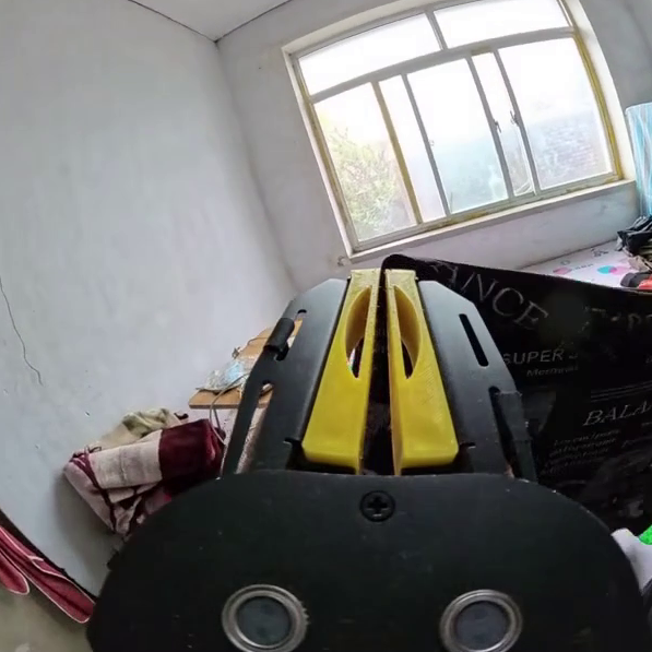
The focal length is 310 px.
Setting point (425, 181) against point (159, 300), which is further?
point (425, 181)

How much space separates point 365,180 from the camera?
202.1 centimetres

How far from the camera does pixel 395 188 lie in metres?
1.982

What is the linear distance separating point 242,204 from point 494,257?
5.692ft

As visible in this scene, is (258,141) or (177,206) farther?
(258,141)

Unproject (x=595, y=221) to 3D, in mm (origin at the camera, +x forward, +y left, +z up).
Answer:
(1459, -1794, 638)

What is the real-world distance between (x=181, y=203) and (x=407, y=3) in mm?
1955

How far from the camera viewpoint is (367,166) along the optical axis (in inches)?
77.39

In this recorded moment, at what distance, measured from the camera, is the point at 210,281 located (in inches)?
62.98

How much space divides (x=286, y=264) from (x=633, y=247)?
7.603ft

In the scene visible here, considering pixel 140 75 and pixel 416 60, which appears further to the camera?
pixel 416 60

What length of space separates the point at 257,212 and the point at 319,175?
1.689ft

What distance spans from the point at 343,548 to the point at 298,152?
223.0 cm

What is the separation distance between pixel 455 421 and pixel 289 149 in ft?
7.330

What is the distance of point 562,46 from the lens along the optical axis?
110.8 centimetres

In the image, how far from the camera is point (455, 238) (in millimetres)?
1867

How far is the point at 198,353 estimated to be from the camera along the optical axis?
58.36 inches

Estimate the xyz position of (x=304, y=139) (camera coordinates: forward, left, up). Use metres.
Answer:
(1.849, 0.180, 1.255)

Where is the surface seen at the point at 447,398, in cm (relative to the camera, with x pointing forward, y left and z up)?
(7.4, -3.0, -1.9)

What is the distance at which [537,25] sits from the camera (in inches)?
43.44

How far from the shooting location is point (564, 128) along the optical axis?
1.403 m
